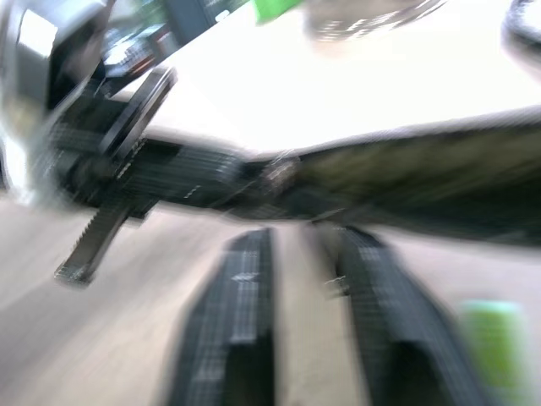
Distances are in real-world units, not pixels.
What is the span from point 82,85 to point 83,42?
16 millimetres

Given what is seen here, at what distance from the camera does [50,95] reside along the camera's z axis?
0.377 ft

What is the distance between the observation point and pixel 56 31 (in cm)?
10.5

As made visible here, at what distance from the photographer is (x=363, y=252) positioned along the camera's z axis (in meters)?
0.076

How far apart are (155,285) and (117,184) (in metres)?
0.099

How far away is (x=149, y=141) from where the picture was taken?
0.157 m

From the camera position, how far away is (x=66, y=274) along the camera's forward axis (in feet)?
0.466

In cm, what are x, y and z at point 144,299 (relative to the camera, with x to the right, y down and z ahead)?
(-8.4, 6.6, 22.6)

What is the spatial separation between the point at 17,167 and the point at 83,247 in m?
0.042

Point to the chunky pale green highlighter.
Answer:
(497,347)

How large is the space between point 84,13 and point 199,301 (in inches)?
4.36

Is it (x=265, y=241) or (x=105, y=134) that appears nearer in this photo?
(x=265, y=241)

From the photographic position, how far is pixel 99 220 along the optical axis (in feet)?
0.499

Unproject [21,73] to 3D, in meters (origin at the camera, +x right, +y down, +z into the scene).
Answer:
(-0.081, -0.043, 0.109)

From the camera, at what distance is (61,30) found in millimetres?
106

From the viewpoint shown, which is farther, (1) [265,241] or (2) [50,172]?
(2) [50,172]

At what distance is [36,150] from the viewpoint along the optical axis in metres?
0.134
